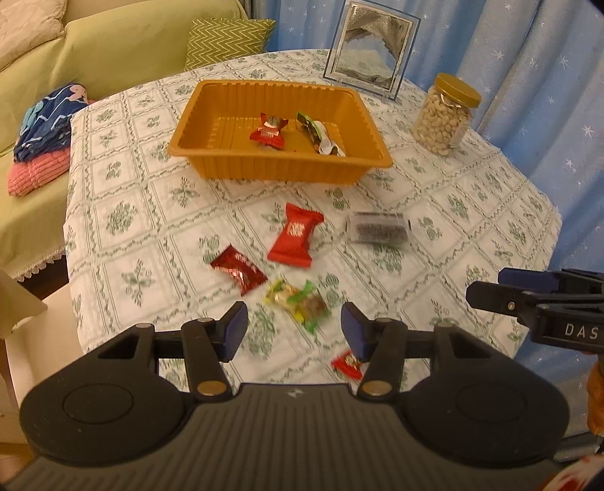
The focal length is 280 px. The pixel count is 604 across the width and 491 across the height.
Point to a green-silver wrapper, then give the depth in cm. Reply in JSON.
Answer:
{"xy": [321, 134], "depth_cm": 40.4}

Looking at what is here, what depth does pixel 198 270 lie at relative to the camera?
0.278 meters

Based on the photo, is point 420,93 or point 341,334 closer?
point 341,334

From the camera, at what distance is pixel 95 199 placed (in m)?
0.310

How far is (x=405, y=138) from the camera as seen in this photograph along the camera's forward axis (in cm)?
47.9

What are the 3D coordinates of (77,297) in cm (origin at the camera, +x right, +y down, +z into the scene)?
(-23.9, 6.4, 23.7)

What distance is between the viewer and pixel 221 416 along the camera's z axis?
1.95 inches

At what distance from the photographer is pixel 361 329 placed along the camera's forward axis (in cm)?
10.3

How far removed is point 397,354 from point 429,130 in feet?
1.616

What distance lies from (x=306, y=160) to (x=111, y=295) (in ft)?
0.876

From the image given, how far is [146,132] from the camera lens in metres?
0.405

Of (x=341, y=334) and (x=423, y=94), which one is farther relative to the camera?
(x=423, y=94)

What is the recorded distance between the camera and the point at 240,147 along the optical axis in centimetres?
40.1

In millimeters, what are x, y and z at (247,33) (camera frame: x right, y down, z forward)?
(-197, -845, 923)

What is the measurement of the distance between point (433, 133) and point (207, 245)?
43.2 cm

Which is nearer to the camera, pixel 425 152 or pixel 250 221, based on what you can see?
pixel 250 221

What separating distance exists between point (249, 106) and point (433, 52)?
629 mm

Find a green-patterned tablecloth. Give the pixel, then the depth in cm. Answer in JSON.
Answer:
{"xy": [151, 212], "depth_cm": 31.4}

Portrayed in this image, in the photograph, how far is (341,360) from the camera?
9.33 inches
